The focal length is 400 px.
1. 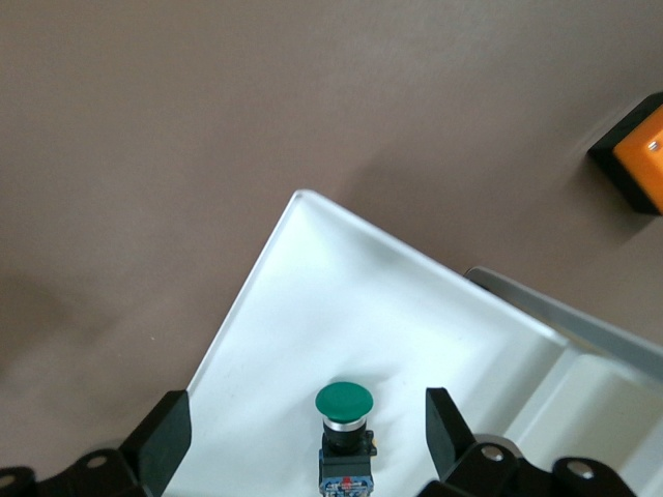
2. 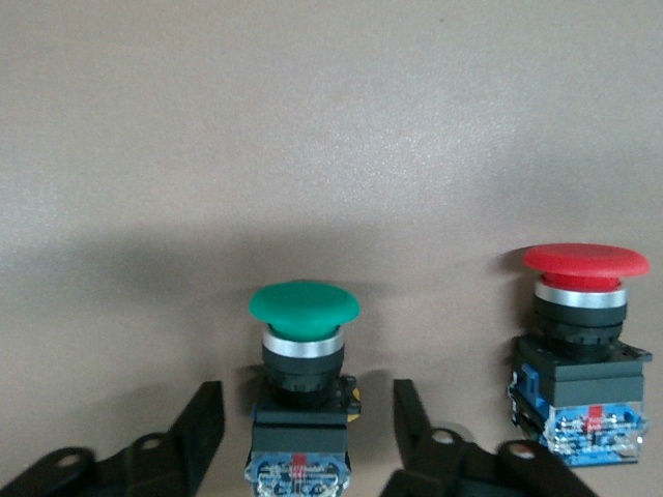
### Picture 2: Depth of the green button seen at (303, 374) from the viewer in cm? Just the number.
13

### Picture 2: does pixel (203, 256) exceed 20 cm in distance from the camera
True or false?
False

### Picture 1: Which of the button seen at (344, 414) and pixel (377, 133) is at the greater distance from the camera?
pixel (377, 133)

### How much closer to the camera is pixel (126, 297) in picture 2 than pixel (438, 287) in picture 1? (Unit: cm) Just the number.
12

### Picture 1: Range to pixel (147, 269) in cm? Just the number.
35

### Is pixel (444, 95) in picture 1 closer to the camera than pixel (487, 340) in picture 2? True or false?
False

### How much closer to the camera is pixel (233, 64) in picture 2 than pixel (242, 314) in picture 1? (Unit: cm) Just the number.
13

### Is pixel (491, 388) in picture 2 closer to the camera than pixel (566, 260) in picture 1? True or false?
True

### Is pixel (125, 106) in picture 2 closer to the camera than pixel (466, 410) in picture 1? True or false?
True

